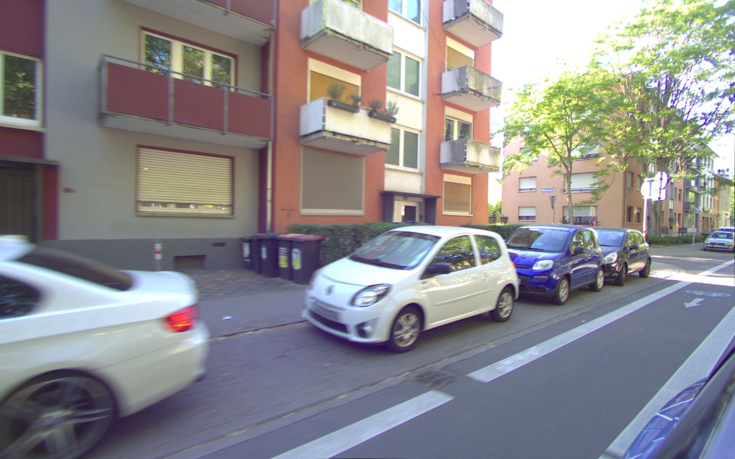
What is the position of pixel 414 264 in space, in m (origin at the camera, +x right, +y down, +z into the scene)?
(0.66, 0.48, 4.85)

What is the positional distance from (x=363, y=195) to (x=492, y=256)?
23.3ft

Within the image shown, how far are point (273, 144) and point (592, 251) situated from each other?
838 centimetres

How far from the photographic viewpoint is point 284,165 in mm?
10868

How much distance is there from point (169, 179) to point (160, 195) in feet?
1.41

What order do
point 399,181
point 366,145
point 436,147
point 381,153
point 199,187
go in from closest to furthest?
point 199,187
point 366,145
point 381,153
point 399,181
point 436,147

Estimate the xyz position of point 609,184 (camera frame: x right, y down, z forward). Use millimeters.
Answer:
(18965, -3031, 29199)

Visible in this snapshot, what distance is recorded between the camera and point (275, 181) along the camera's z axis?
34.9 feet

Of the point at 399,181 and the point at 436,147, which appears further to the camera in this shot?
the point at 436,147

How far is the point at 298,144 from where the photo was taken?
36.6 feet

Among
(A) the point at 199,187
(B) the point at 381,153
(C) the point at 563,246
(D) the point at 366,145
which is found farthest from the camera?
(B) the point at 381,153

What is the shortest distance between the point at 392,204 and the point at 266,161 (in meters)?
5.29

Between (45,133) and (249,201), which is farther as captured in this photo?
(249,201)

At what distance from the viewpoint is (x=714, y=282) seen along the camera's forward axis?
1028 centimetres

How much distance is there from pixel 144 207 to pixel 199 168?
5.29 feet

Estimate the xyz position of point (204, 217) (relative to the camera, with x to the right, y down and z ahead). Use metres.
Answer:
(-4.12, -0.20, 9.93)

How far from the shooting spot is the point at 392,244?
558 centimetres

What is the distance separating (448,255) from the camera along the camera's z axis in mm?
5937

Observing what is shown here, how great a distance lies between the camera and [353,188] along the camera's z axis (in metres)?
12.7

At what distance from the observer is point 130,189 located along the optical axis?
8834mm

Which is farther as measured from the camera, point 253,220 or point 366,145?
point 366,145

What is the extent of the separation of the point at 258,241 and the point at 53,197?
4.31 m

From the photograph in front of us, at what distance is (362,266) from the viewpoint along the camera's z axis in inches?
194
